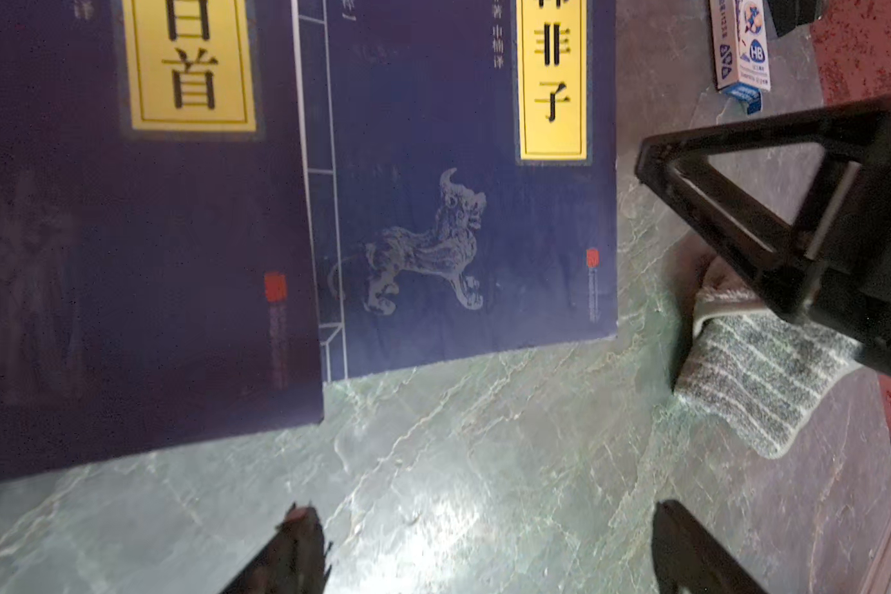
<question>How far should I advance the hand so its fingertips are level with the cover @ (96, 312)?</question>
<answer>32mm</answer>
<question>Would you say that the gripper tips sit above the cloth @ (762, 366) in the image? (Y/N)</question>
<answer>N</answer>
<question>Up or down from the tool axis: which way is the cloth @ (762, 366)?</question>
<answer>down</answer>
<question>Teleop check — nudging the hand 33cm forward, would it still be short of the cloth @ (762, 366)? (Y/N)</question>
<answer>N</answer>
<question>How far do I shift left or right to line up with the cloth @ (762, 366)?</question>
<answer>right: 160mm</answer>
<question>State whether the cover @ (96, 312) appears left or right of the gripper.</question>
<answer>left</answer>
